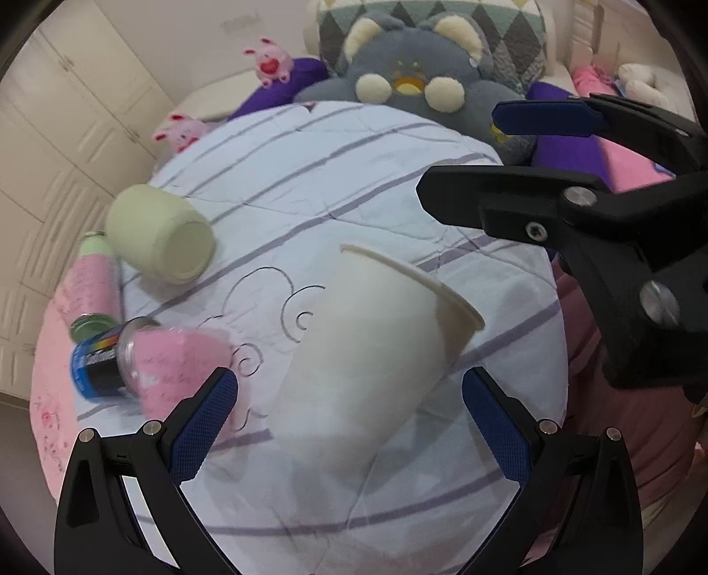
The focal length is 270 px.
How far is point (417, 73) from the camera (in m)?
0.471
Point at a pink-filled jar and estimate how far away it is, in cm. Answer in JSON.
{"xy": [173, 367], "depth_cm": 12.3}
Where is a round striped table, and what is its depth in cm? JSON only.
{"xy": [336, 177], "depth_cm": 20.3}
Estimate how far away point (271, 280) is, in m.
0.185
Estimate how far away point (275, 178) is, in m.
0.221
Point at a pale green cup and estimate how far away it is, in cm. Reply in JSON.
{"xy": [164, 243], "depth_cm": 16.2}
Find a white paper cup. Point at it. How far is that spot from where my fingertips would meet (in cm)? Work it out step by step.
Where the fingertips would meet: pixel (347, 362), depth ≈ 13.1 cm
White paper cup: pixel (376, 354), depth ≈ 8.8 cm
Ahead = object depth - fingertip depth = 8.8 - 13.1 = -4.3 cm
Right of the fingertips ≈ 1.0 cm
Down from the fingertips ≈ -1.4 cm
Total distance = √(ahead² + right² + down²) = √((-4.3)² + 1.0² + (-1.4)²) = 4.6 cm
